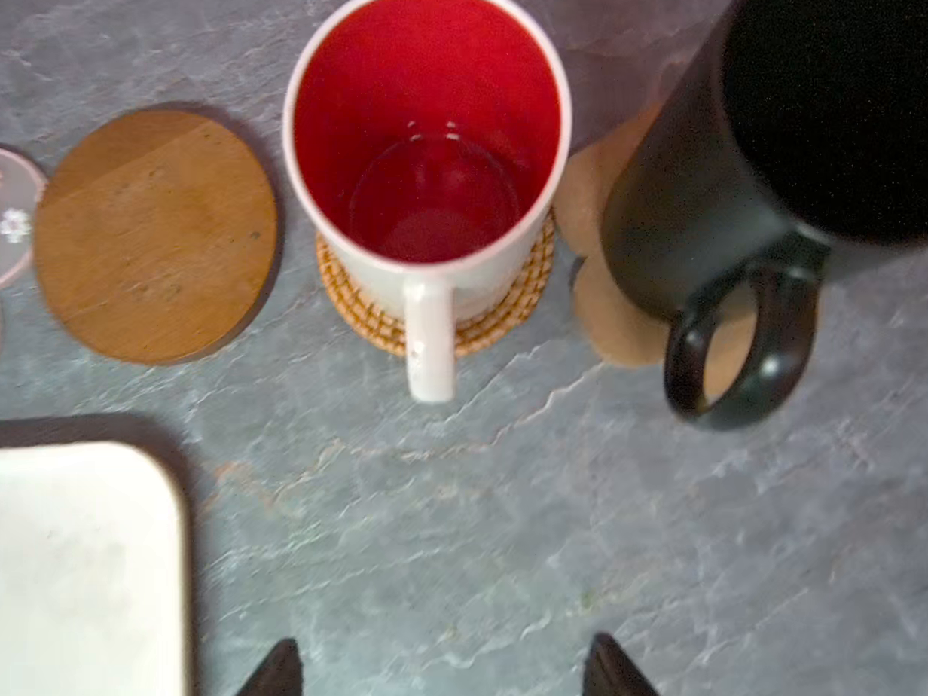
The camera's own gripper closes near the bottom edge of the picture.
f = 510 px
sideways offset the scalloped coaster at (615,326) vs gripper Just about 7.8 cm right.
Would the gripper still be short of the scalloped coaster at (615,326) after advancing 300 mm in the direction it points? No
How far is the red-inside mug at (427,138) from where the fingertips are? roughly 19.9 cm
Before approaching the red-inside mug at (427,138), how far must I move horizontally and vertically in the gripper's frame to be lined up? Move the gripper 0.6 cm left and 7.9 cm up.
